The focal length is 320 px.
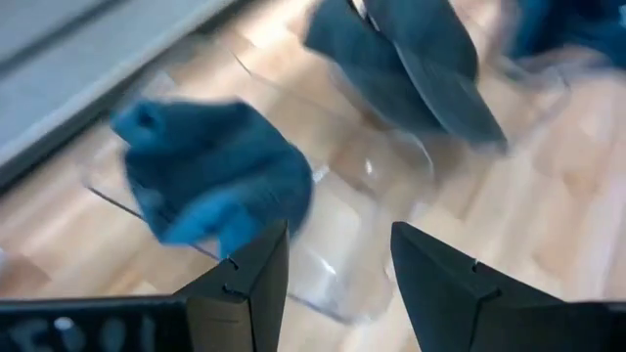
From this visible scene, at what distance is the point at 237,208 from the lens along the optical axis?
21.8 centimetres

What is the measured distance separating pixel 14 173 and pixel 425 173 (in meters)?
0.46

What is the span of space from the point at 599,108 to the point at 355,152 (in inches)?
16.52

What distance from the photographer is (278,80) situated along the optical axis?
0.42 meters

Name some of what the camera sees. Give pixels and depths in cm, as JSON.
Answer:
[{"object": "blue hat", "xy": [210, 181], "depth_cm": 25.7}]

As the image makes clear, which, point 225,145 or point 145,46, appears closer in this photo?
point 225,145

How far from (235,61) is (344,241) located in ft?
0.91

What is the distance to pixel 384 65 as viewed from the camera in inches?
12.69

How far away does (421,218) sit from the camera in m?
0.38

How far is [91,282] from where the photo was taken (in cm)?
30.1

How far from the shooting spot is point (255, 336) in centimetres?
6.4

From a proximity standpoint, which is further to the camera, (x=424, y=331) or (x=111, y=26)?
(x=111, y=26)

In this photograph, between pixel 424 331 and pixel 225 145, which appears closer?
pixel 424 331

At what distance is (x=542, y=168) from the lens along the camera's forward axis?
1.432ft

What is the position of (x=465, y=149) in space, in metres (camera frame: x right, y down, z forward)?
(0.203, -0.040, 0.430)

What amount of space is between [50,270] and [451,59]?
0.44 metres

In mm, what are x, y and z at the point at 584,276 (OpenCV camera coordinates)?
(327, 119, 381)

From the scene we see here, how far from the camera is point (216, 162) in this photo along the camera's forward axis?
0.26m
